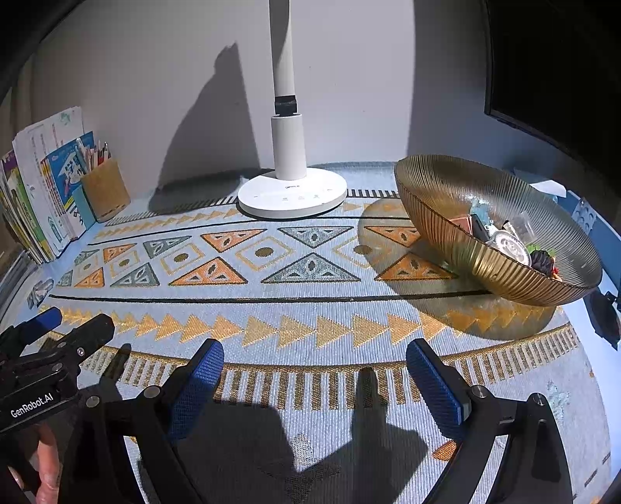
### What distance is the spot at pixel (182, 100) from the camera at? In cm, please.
29.6 cm

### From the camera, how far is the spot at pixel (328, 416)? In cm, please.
12.2 cm

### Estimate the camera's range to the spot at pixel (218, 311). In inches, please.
7.3 in

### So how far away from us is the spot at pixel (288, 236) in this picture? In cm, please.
25.8 cm

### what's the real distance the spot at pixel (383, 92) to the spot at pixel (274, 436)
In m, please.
0.459 m

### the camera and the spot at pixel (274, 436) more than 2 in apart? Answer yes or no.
yes

